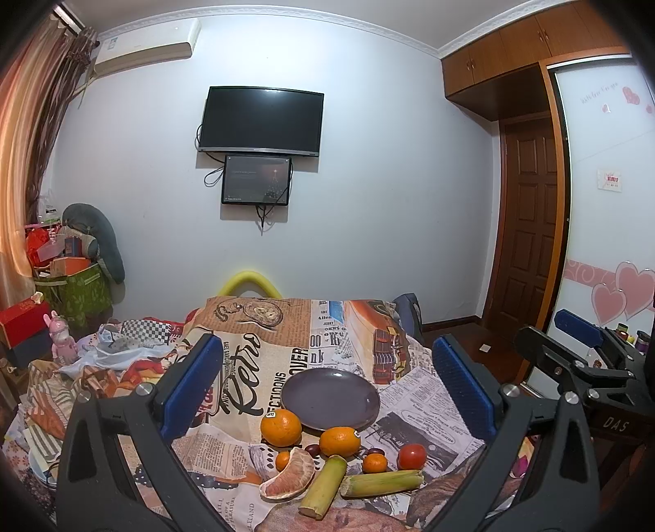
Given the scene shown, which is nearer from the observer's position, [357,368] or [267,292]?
[357,368]

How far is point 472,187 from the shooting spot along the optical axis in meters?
1.883

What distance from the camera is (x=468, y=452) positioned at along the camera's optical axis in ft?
0.966

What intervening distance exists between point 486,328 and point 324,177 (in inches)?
80.63

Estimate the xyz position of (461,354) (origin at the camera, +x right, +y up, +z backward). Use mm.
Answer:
(58, -39, -93)

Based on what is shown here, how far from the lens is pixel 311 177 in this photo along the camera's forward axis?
1.507 meters

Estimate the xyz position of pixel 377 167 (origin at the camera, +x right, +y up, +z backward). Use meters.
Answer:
(0.338, 0.654, -1.611)

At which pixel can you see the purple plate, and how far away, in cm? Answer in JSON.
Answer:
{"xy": [330, 398], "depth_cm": 45.8}

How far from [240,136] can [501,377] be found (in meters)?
2.306

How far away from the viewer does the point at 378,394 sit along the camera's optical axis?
1.579ft

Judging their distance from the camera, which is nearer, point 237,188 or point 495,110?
point 237,188

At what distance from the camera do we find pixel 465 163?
1.816m

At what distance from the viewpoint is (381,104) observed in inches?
59.79

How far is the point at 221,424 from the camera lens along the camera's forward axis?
33.4 centimetres

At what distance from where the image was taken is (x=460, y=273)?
2.025 meters

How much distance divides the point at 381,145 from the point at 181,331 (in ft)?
5.292

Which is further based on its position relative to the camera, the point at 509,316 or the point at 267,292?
the point at 509,316

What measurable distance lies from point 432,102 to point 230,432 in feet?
7.507

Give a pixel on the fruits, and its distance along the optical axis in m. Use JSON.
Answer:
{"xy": [340, 442], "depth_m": 0.299}
